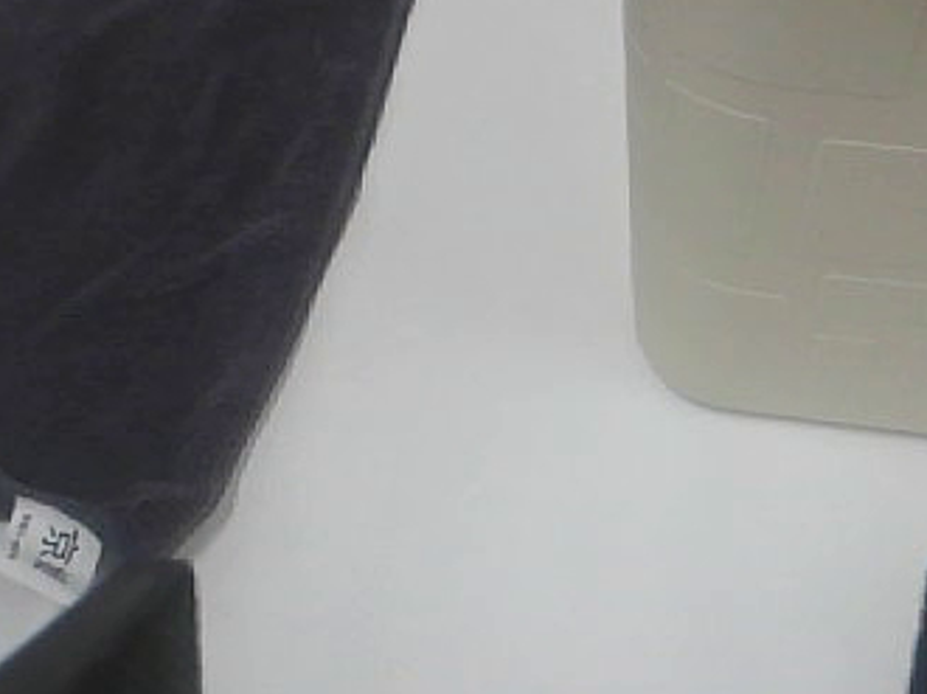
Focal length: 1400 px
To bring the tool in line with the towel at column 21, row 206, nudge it left.
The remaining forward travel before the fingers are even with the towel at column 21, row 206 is 339 mm.
